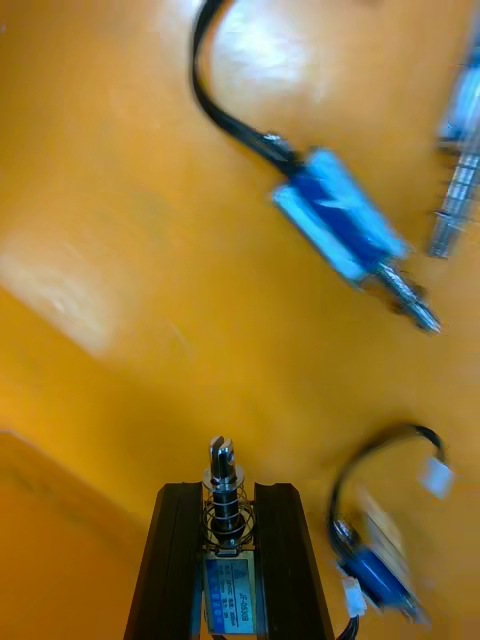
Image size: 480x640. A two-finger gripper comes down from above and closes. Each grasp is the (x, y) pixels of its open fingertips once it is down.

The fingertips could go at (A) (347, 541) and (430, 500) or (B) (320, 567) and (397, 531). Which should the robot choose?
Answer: B

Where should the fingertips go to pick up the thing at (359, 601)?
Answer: [[310, 567], [411, 530]]

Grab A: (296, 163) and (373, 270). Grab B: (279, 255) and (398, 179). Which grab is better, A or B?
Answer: B

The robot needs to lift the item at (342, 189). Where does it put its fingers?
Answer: [[268, 256], [394, 153]]

